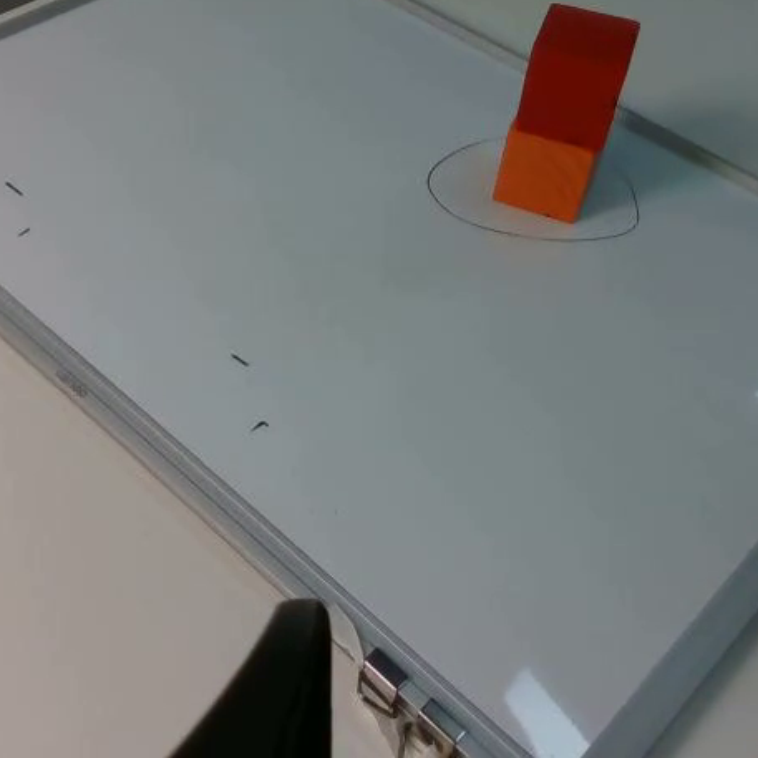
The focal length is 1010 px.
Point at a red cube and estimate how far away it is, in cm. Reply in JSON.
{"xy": [581, 75], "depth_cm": 52.3}
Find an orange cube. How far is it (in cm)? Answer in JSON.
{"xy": [548, 171], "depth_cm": 56.5}
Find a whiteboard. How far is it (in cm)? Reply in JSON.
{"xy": [340, 294], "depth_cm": 53.8}
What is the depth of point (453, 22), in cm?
73.2
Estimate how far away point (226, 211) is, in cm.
57.7
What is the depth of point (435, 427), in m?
0.48
